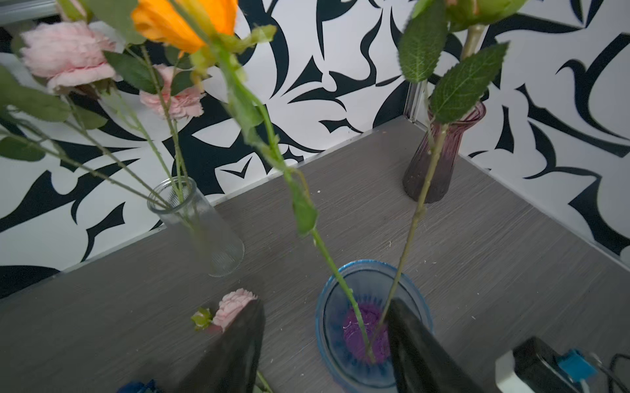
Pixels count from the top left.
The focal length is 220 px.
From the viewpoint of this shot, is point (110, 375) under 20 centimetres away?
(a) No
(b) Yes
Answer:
a
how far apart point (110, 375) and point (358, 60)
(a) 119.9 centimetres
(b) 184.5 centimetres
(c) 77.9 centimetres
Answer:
c
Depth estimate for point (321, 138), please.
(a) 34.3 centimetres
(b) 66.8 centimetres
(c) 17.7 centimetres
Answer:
b
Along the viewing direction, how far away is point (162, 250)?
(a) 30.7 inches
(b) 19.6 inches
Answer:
b
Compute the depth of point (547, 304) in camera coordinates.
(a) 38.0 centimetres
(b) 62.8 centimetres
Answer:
a
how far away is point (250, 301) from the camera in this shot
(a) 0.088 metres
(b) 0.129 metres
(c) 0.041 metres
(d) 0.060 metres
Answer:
a
